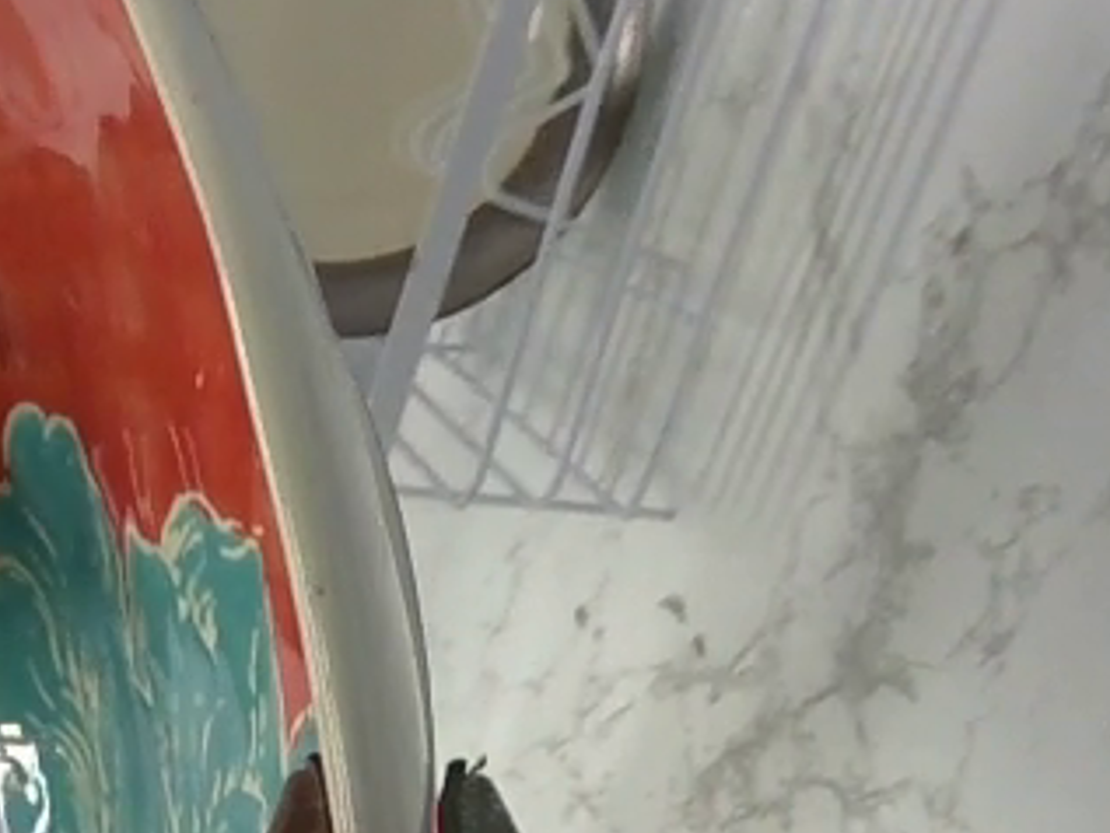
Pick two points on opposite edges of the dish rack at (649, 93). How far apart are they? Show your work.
Real span ≈ 12.2 cm
Edges: (488, 31), (919, 198)
Span in pixels = √((919 - 488)² + (198 - 31)²) = 462 px
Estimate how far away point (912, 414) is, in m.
0.340
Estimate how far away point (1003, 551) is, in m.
0.303
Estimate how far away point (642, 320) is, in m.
0.485
